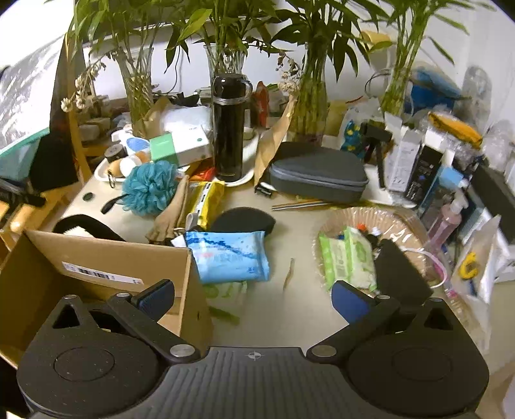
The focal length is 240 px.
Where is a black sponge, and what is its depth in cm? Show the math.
Location: (244, 219)
Edge pixels: (216, 218), (275, 222)
Size in pixels = sqrt((275 - 216)**2 + (222 - 218)**2) = 59 px
True size ~ 10.2 cm
Distance from the camera = focal length * true size / size in pixels = 240 * 10.2 / 59 = 41.5 cm
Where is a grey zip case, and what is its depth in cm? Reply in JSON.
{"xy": [317, 175], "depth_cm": 45.2}
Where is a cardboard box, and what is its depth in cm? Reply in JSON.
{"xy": [96, 277], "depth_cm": 25.2}
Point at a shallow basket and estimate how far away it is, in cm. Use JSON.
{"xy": [399, 222], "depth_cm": 43.1}
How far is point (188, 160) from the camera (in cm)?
51.7
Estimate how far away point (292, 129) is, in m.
0.61
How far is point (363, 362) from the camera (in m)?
0.05
